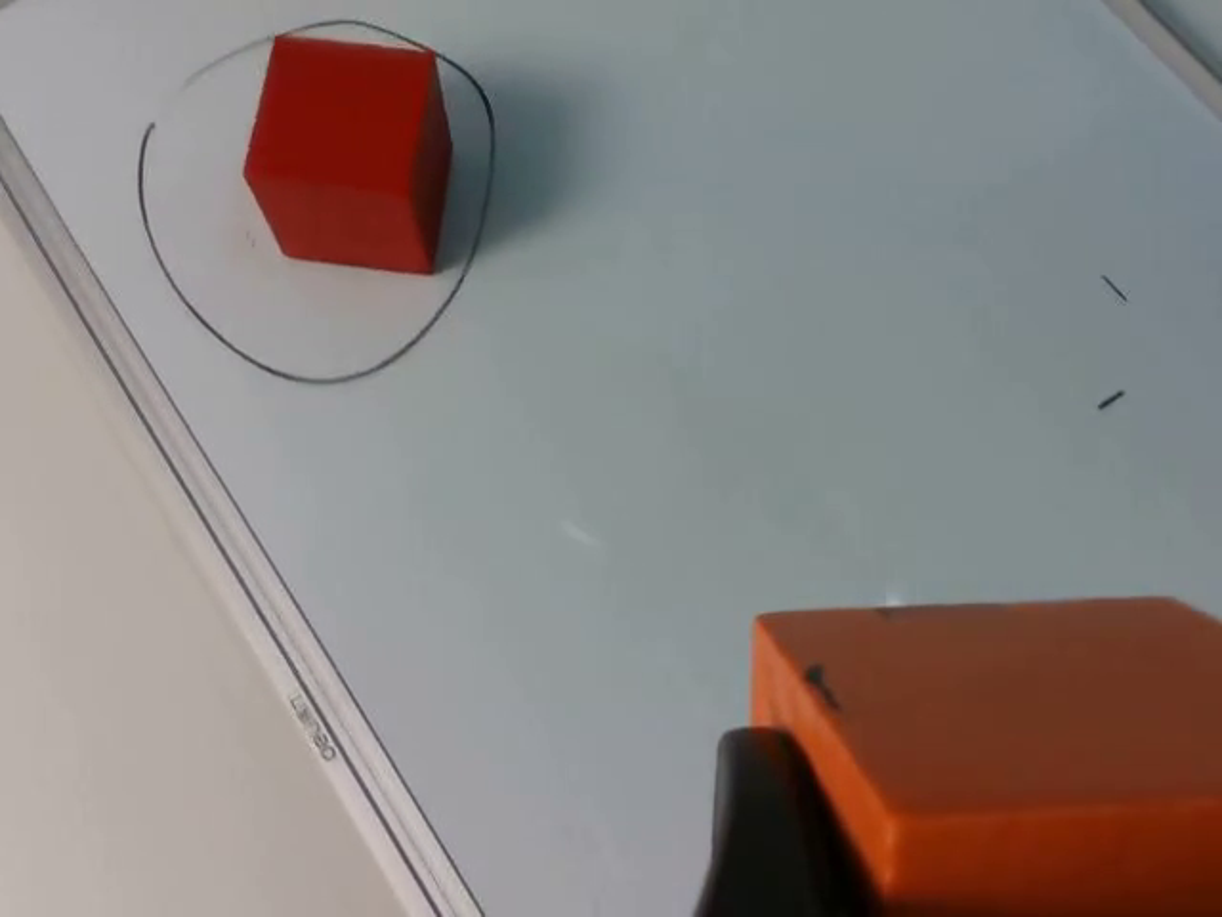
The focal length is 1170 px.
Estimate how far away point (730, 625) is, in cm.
35.8
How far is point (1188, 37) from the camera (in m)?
0.448
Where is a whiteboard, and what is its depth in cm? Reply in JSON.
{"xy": [787, 339], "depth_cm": 39.1}
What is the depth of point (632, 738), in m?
0.346
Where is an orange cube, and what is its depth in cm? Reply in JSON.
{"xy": [1016, 759], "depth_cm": 9.9}
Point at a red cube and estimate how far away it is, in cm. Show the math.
Pixel: (346, 172)
Opposite edges: (334, 263), (363, 45)
Size in pixels = sqrt((363 - 334)^2 + (263 - 45)^2) = 220 px
Actual size: about 6.9 cm
Depth = focal length * actual size / size in pixels = 1170 * 6.9 / 220 = 36.7 cm
